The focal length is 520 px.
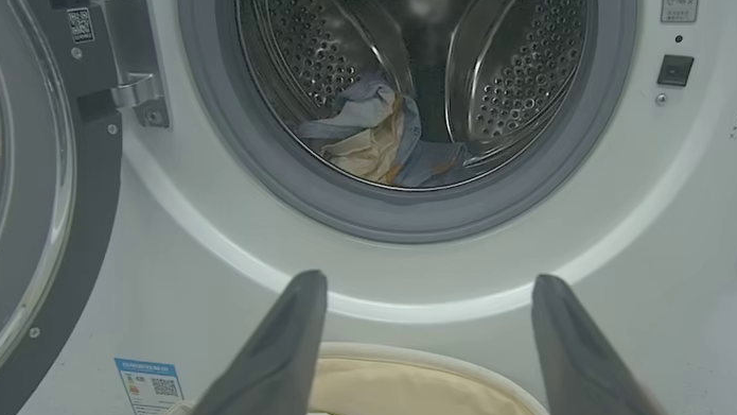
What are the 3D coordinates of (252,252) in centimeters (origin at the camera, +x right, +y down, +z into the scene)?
(-10.7, 4.2, 50.7)

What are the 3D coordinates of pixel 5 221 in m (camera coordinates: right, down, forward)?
(-0.209, 0.008, 0.327)

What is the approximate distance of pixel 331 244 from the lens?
491 millimetres

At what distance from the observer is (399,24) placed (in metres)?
0.717

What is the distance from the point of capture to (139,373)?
59.8 centimetres

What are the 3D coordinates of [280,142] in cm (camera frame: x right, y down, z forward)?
(-7.6, -5.6, 47.4)

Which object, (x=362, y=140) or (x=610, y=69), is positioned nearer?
(x=610, y=69)

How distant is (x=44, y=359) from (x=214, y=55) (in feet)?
0.825

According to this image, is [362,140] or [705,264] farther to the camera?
[362,140]

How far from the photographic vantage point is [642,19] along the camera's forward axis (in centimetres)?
34.7

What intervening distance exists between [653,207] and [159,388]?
0.546 m

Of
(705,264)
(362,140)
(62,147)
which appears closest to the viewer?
(62,147)

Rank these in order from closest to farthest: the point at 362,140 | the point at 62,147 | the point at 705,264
the point at 62,147 → the point at 705,264 → the point at 362,140

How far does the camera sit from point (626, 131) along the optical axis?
1.267 feet

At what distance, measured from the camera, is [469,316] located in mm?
482

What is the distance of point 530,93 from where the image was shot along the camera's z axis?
0.720m

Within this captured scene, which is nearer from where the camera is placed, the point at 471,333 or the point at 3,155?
the point at 3,155

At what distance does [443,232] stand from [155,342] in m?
0.327

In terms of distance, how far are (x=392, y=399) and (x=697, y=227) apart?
0.324 metres

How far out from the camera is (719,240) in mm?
396

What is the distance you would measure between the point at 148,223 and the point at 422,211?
0.241 metres

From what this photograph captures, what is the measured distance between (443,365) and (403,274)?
0.314ft

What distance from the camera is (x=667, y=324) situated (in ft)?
1.461
